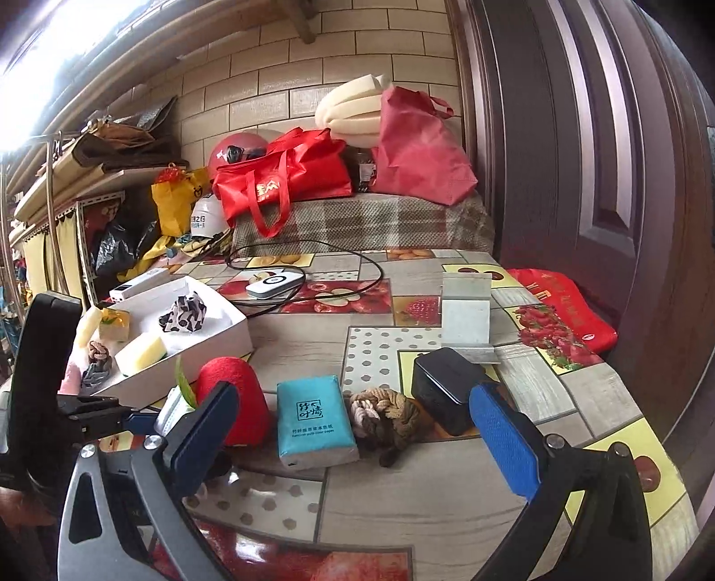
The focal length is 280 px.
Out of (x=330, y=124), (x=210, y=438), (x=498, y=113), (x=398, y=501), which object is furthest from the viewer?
(x=330, y=124)

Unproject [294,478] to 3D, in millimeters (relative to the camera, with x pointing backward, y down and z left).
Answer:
(-152, 116, 39)

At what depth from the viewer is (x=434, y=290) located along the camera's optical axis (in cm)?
41.1

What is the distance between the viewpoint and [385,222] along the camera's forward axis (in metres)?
0.67

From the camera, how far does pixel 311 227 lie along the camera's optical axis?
70.9 centimetres

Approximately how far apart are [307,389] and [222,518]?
115 mm

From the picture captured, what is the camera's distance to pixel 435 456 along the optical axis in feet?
0.54

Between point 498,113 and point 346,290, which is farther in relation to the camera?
point 498,113

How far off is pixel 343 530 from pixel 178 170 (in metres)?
1.07

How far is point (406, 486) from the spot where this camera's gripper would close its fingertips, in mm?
88

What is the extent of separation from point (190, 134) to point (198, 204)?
443 millimetres

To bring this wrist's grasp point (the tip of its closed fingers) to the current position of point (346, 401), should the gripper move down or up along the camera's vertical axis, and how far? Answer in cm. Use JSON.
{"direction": "down", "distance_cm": 4.0}

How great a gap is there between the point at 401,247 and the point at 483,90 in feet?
1.81

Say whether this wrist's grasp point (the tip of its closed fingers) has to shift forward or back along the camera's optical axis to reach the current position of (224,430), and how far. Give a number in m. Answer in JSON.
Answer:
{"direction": "back", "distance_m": 0.040}

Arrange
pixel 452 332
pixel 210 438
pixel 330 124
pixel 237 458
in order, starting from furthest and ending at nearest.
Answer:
pixel 330 124 > pixel 452 332 > pixel 237 458 > pixel 210 438

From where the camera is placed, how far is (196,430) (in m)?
0.07

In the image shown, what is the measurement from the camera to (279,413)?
0.575 feet

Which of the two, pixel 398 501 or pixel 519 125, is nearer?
pixel 398 501

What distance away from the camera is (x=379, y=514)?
0.13 meters

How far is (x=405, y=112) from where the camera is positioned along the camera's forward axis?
56.1 centimetres

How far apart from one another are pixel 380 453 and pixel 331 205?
627 mm

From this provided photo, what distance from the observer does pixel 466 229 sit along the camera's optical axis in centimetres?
62.3

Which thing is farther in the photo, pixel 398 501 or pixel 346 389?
pixel 346 389

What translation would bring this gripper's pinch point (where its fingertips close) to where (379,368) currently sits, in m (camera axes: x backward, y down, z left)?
(-0.132, 0.026, -0.023)

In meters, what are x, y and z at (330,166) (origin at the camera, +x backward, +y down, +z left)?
(-0.662, -0.358, 0.063)

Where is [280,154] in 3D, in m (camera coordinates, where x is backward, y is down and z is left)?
(-0.645, -0.397, 0.196)

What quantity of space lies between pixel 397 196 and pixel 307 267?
30.5 centimetres
